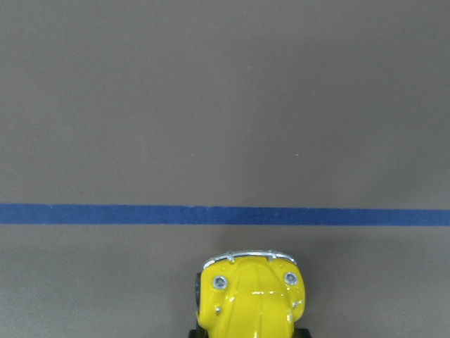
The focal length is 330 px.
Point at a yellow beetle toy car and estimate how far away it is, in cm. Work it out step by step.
Position in the image: (249, 291)
Edge pixels: (195, 293), (304, 293)
Span in the image = 304 − 195 = 109 px
Physical span ≈ 4.8 cm
Distance from the camera = focal length × physical span ÷ span in the image = 330 × 4.8 ÷ 109 = 14.5 cm
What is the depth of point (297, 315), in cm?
13.9
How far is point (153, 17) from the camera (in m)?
0.14
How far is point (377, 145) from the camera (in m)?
0.17
